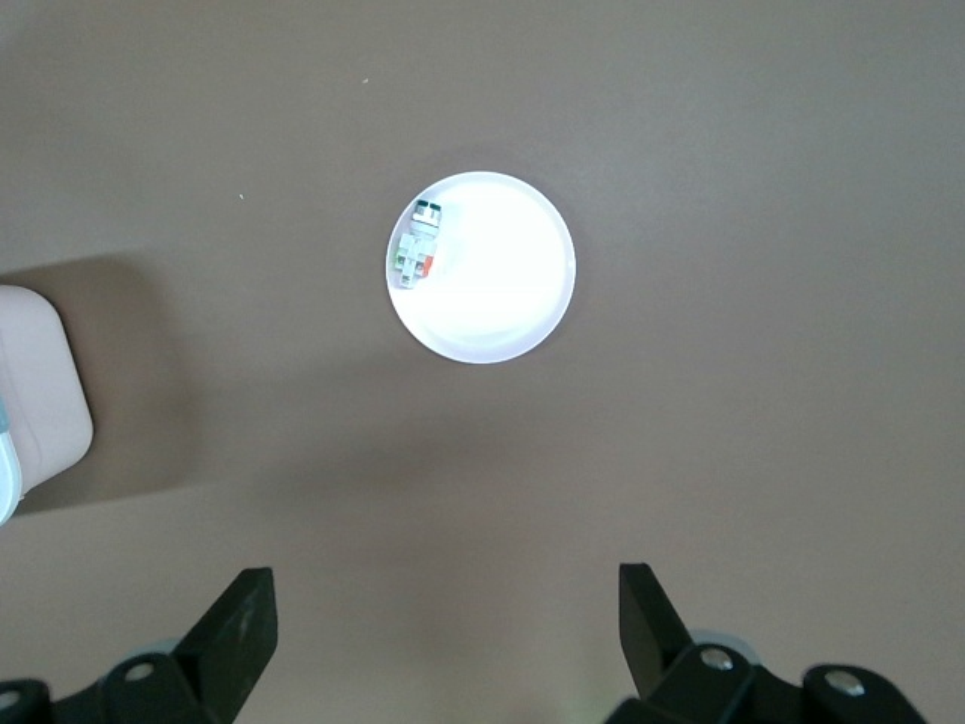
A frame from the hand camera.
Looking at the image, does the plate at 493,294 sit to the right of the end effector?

yes

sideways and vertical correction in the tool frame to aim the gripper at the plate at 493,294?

right 0.9 in and up 3.1 in

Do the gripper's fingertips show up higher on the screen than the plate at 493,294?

no

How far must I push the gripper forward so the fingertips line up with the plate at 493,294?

17.1 in

